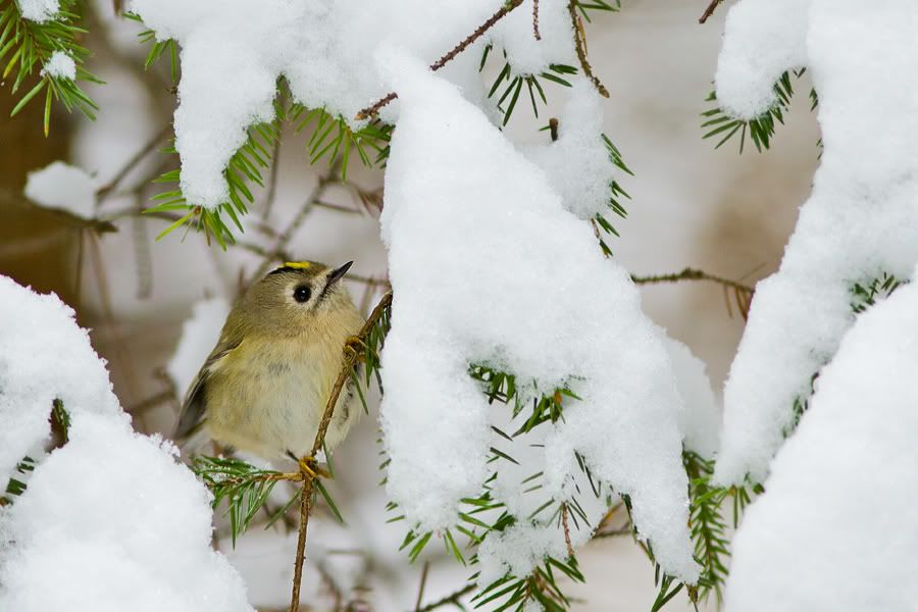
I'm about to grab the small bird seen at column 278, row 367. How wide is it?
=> ~5.1 centimeters
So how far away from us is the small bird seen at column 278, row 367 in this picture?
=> ~41.2 centimeters
